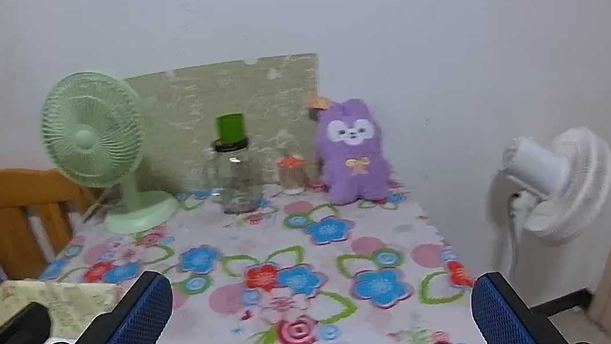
If a bug swapped left and right in a detector, which object would it wrongly call the left one, the white floor fan or the purple plush rabbit?
The white floor fan.

Reading across the image the way English is read, which one comes earlier, the purple plush rabbit or the white floor fan?
The purple plush rabbit.

